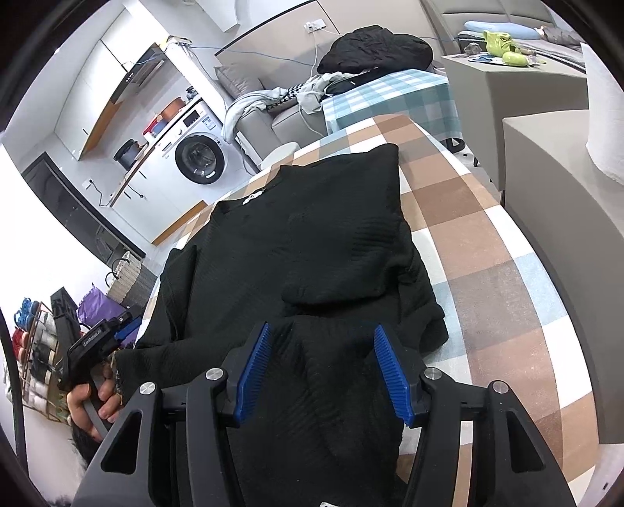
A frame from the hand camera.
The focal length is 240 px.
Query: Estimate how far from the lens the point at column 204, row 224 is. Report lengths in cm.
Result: 57.8
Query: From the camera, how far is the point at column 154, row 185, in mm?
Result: 1960
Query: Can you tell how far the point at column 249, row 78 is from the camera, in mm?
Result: 1491
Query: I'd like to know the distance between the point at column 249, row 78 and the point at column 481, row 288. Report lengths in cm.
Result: 225.7
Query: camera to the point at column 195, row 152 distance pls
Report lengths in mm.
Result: 1726
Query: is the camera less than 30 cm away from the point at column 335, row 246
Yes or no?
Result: yes
